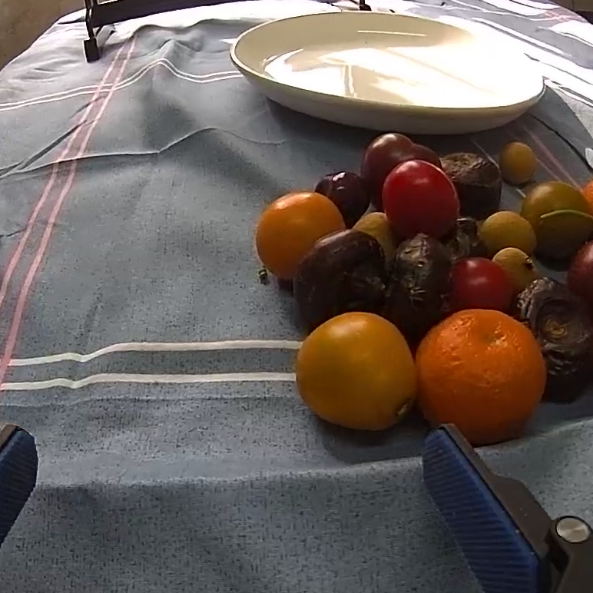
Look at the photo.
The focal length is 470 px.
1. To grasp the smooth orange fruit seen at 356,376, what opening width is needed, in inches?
1.5 inches.
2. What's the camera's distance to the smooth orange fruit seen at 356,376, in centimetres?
13.6 centimetres.
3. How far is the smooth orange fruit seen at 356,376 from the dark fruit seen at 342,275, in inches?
1.6 inches.
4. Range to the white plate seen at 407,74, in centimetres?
34.6 centimetres.
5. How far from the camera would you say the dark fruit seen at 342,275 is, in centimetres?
16.3 centimetres.
